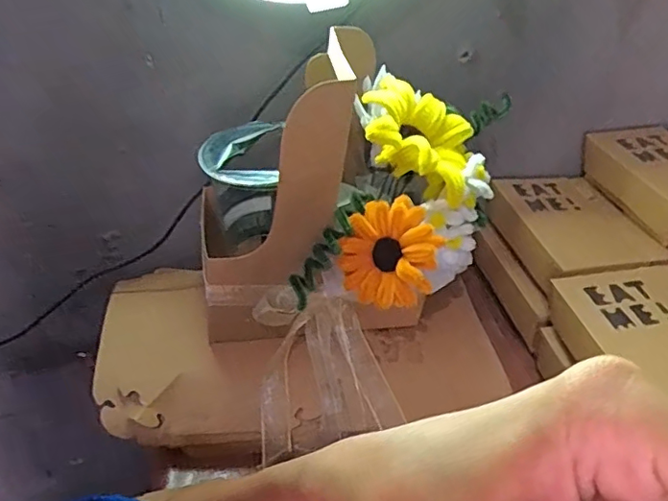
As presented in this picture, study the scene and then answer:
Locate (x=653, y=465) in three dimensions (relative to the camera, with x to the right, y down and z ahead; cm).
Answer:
(6.6, 4.4, 11.5)

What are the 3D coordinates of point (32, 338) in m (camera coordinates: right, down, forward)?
(-0.315, 0.092, 0.583)

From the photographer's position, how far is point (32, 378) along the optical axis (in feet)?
2.022

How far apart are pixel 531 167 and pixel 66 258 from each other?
0.500m

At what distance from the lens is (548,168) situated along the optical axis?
2.088 feet

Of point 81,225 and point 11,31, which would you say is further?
point 81,225

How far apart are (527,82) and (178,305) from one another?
1.344ft

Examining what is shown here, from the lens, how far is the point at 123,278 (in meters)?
0.541

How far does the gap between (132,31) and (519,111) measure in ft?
1.278

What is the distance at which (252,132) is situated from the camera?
42.7 cm

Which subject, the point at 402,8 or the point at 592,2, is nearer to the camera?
the point at 402,8

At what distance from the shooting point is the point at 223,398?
434 mm

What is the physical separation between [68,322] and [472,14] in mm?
501

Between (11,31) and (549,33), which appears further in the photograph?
(549,33)

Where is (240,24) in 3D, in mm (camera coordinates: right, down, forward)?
(-76, -184, 456)

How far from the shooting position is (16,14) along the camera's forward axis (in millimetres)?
402

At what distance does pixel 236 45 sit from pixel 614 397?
1.442 ft

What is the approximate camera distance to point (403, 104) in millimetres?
396

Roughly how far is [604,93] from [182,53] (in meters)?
0.430

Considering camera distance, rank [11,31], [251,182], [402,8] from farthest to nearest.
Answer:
1. [402,8]
2. [11,31]
3. [251,182]

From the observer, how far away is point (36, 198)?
0.501 metres

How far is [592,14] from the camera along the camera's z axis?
53.3cm

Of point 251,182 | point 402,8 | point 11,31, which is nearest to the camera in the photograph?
point 251,182
